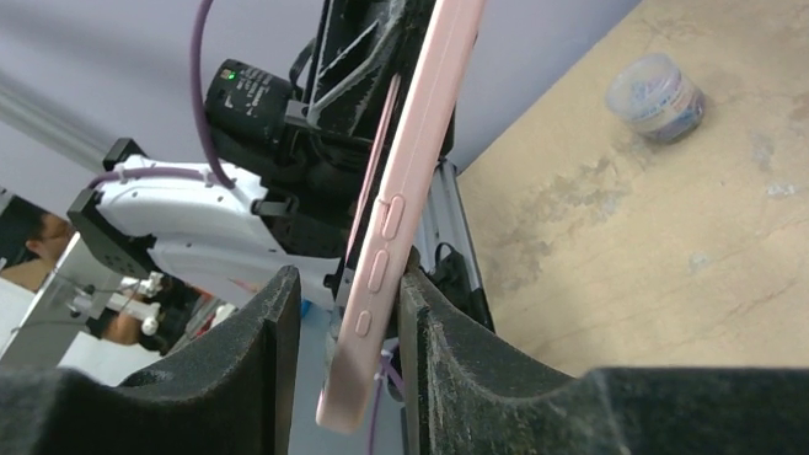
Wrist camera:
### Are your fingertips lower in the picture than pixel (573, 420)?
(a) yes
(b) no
b

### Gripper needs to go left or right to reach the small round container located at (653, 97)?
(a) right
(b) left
a

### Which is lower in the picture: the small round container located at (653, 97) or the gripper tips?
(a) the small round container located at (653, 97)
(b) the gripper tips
b

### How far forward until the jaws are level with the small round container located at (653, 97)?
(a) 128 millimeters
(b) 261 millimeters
b

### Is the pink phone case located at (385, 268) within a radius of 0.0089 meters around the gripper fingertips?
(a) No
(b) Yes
a

